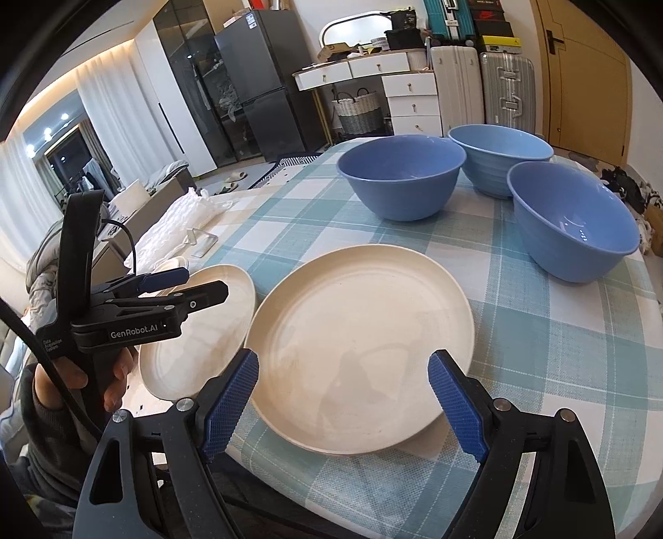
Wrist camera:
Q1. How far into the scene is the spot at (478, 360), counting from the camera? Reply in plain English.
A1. The spot at (478, 360) has a depth from the camera of 7.5 in.

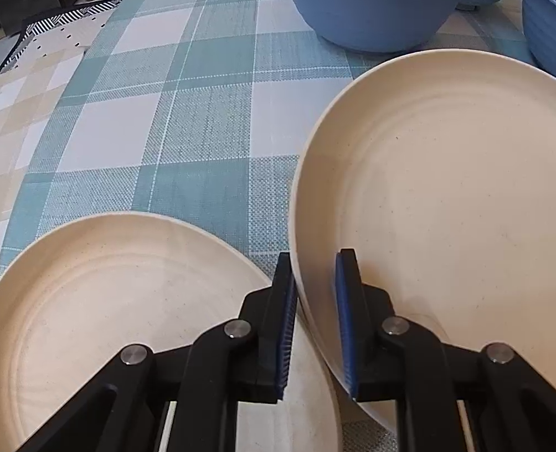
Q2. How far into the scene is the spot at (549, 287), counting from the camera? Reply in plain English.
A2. The spot at (549, 287) has a depth from the camera of 6.1 in.

